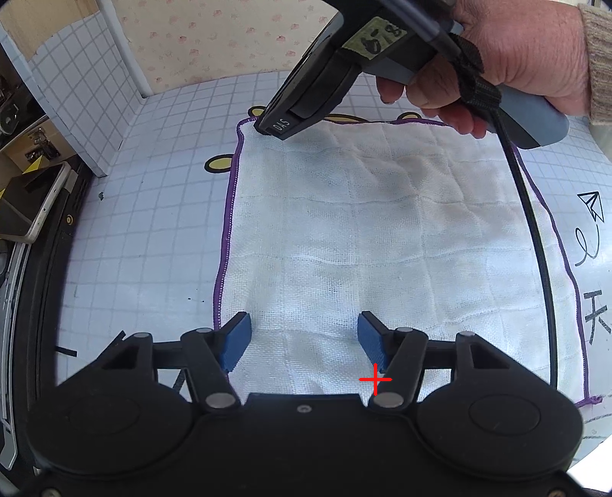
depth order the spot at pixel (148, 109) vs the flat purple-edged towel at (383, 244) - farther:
The spot at pixel (148, 109)
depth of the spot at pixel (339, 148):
222 mm
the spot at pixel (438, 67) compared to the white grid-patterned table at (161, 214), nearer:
The spot at pixel (438, 67)
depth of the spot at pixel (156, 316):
172 mm
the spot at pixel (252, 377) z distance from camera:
154 mm
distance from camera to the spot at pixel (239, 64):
276 mm
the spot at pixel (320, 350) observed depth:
160 mm
